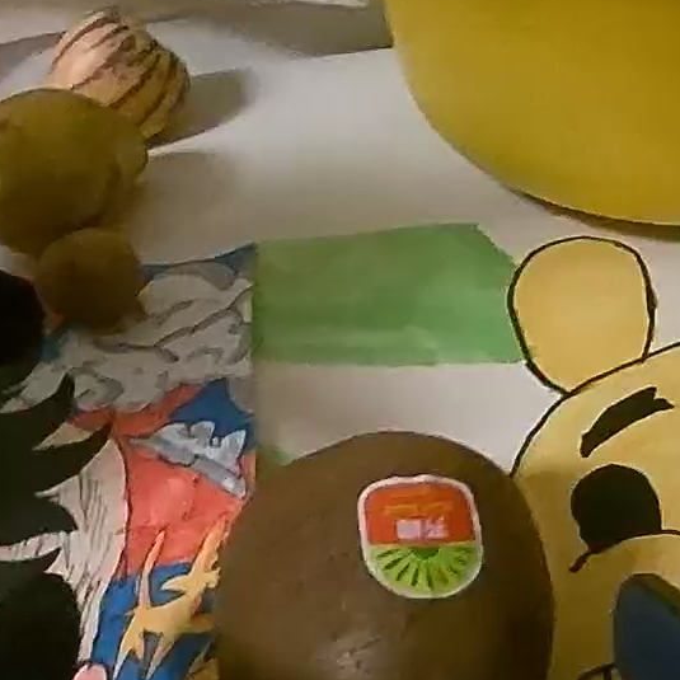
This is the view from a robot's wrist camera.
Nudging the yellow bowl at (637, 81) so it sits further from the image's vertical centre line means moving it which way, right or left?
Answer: Right.
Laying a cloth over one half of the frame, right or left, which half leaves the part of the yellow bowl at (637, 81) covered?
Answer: Right.
